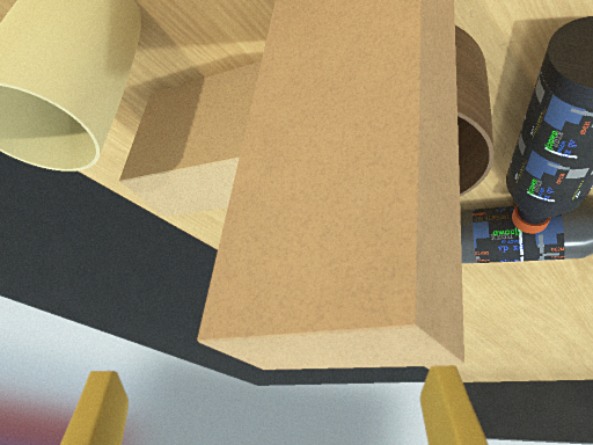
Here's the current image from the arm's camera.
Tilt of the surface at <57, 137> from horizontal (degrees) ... 90
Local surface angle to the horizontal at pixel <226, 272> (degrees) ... 90
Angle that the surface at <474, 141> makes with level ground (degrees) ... 89
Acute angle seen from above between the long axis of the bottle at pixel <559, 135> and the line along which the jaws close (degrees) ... 78
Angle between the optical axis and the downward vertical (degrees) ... 62
